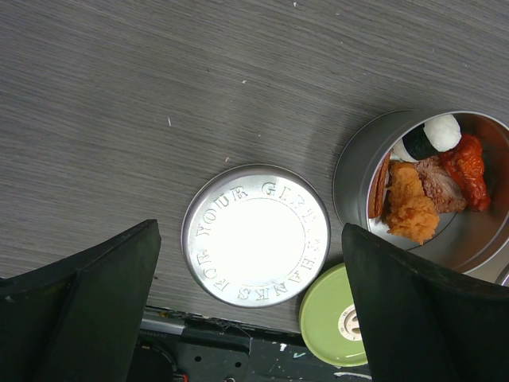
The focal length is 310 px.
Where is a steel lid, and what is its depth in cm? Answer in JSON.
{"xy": [257, 230], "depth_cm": 26.9}
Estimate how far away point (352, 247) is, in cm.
13.4
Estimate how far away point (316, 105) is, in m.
0.265
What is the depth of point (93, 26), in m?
0.229
